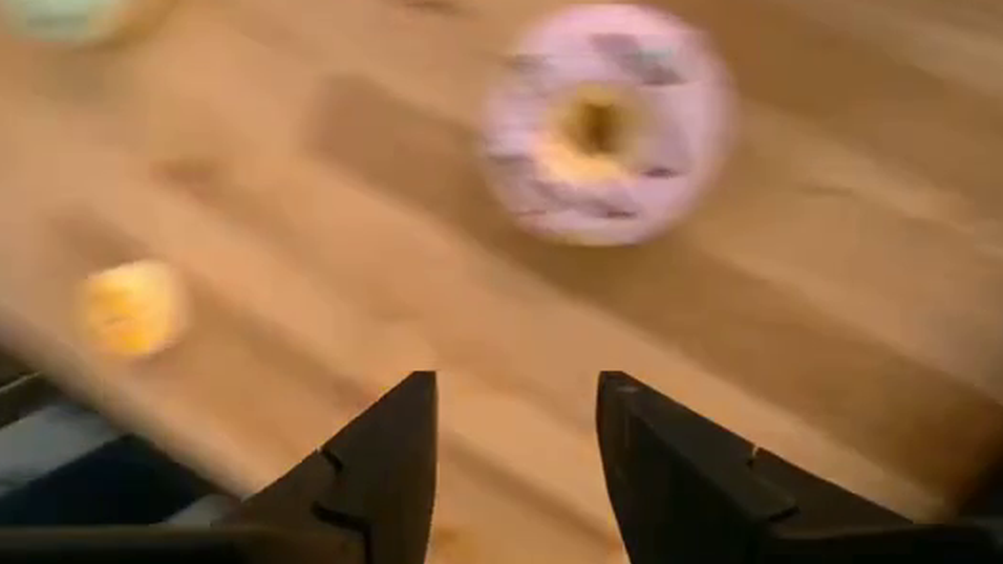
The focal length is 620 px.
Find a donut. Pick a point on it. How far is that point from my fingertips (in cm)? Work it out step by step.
Where the fingertips would meet: at (522, 395), depth ≈ 10.9 cm
Donut: at (610, 98), depth ≈ 21.2 cm
Ahead = object depth − fingertip depth = 21.2 − 10.9 = 10.3 cm
Right of the fingertips ≈ 4.0 cm
Down from the fingertips ≈ -8.4 cm
Distance = √(ahead² + right² + down²) = √(10.3² + 4.0² + (-8.4)²) = 13.9 cm
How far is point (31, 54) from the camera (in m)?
0.29
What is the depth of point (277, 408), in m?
0.31
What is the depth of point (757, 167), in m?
0.23
